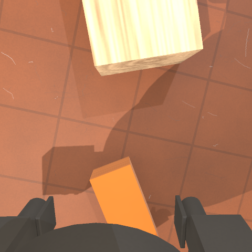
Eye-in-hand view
### How far from the camera would you say the spot at column 222, row 64 is?
A) 6.1 cm B) 13.1 cm
B

### Is the separation between the spot at column 161, row 74 and the camera under 30 cm?
A) Yes B) No
A

### Along the viewing direction, how far away is the block at pixel column 122, row 196?
A) 18.0 cm B) 41.1 cm C) 27.2 cm D) 12.0 cm
D

